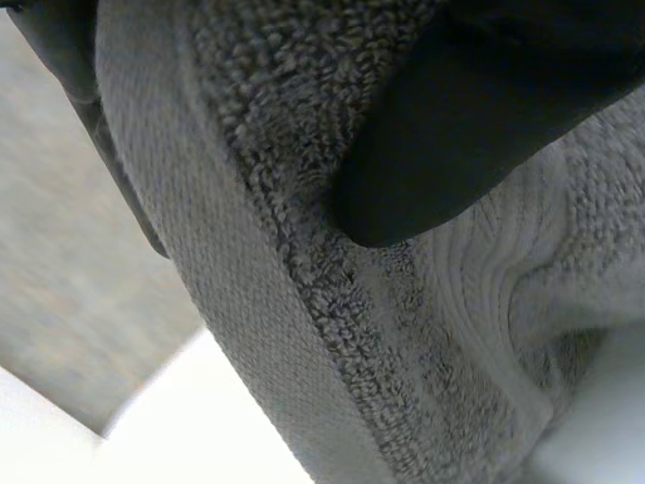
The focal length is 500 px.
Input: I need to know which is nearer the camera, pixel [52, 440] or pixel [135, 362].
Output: pixel [52, 440]
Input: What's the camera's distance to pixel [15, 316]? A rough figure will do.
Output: 25 inches
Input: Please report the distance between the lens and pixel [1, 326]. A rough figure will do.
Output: 25 inches
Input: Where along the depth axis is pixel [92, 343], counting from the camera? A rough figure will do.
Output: 27 inches
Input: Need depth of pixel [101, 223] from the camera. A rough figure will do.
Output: 26 inches
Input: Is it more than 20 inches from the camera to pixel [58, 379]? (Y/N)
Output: Y
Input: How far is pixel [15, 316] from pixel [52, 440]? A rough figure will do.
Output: 7 inches
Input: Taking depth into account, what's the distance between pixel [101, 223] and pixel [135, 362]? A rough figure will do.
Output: 8 inches
